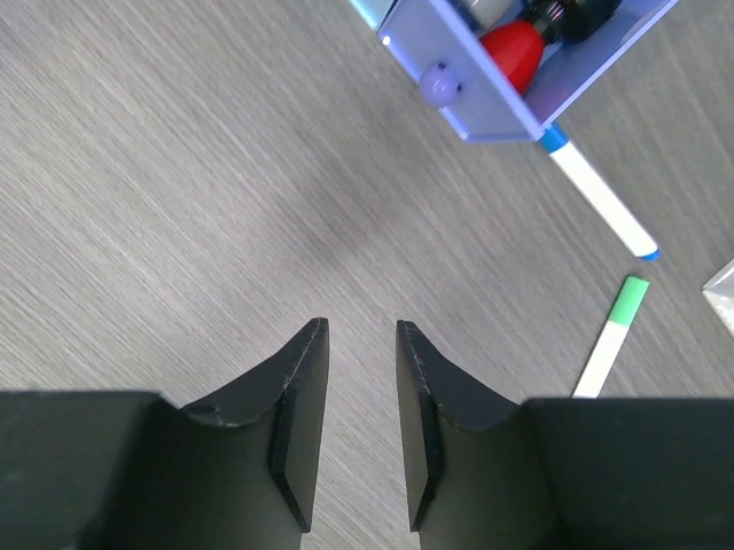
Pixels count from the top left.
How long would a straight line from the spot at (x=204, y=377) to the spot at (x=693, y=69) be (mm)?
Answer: 328mm
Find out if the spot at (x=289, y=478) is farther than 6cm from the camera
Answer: yes
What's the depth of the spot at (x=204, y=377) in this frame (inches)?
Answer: 10in
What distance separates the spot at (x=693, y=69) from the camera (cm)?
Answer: 25cm
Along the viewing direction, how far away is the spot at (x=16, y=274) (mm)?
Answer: 230mm
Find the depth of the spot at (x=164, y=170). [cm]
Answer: 23cm
